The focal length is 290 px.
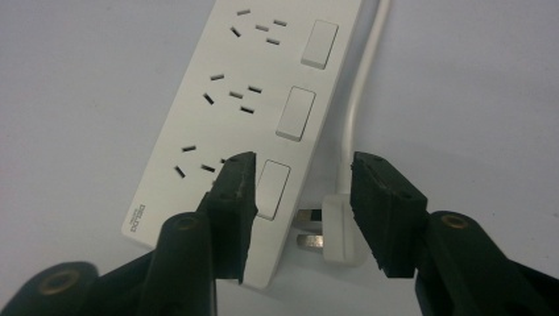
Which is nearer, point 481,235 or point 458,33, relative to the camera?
point 481,235

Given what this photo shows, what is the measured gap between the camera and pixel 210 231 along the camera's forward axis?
0.068 m

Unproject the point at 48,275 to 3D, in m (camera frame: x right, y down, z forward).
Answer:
(-0.045, 0.023, 0.055)

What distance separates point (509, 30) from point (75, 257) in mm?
310

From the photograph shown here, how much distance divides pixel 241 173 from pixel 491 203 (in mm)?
158

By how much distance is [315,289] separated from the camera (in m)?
0.165

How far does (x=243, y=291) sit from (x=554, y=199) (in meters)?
0.188

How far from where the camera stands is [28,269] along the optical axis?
0.579 ft

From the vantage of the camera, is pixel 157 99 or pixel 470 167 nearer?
pixel 470 167

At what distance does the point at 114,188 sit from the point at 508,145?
246 millimetres

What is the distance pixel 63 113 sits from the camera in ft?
0.636

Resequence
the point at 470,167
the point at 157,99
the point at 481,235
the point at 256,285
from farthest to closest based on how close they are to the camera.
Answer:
the point at 157,99
the point at 470,167
the point at 256,285
the point at 481,235

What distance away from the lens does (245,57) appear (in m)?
0.166

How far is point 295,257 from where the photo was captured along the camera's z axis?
0.552 ft

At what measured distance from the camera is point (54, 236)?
17.9cm

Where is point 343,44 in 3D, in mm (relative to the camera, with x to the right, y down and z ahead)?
(37, -65, 164)

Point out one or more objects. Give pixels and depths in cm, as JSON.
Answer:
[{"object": "white three-socket power strip", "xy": [256, 125], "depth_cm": 15.8}]

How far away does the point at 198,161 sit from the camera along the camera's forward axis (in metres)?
0.157
